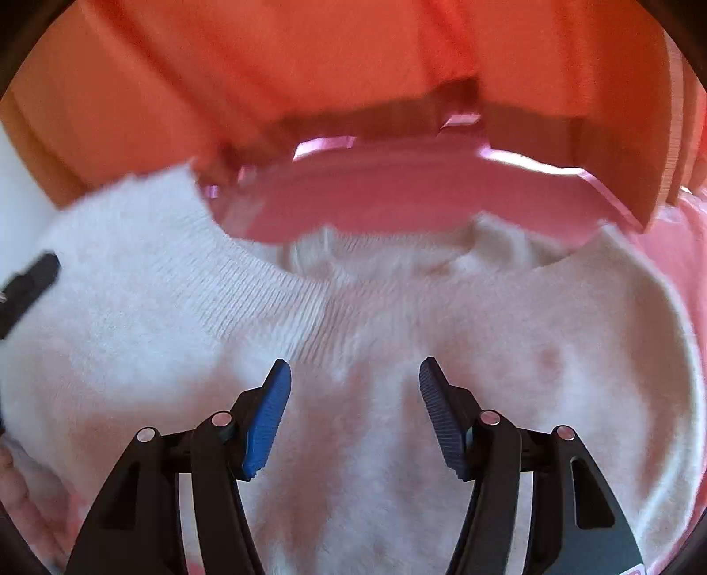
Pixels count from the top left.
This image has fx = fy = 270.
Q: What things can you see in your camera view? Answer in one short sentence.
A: I can see a pale knit garment, orange fabric, a pinkish-red surface and my black and blue gripper fingers.
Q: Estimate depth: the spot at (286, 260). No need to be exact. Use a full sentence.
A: In this image, the depth of the spot at (286, 260) is roughly 11 inches.
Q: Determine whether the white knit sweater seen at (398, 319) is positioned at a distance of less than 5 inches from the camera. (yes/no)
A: no
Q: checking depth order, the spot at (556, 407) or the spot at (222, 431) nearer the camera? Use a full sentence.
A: Between the spot at (556, 407) and the spot at (222, 431), the one closer to the camera is the spot at (222, 431).
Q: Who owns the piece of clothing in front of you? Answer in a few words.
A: I can't tell from the photo.
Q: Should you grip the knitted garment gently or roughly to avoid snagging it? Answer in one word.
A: Gently
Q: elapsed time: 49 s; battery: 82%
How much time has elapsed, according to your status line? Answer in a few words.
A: 49 seconds
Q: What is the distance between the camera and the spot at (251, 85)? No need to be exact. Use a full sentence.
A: From where the picture was taken, the spot at (251, 85) is about 10 inches away.
